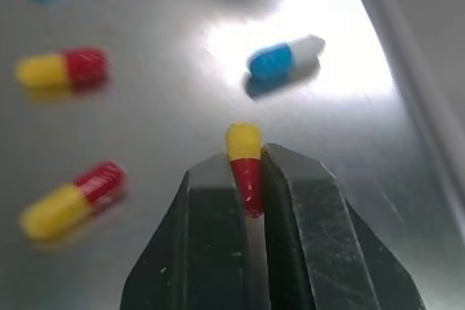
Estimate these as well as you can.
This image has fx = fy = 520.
<question>Is the red-yellow capsule located at (98, 188) to the left or right of the blue-white capsule located at (282, 59) in the image?
a. right
b. left</question>
<answer>b.</answer>
<question>With respect to the red-yellow capsule located at (98, 188), does the blue-white capsule located at (282, 59) appear down or up in the frame?
a. up
b. down</question>
<answer>a.</answer>
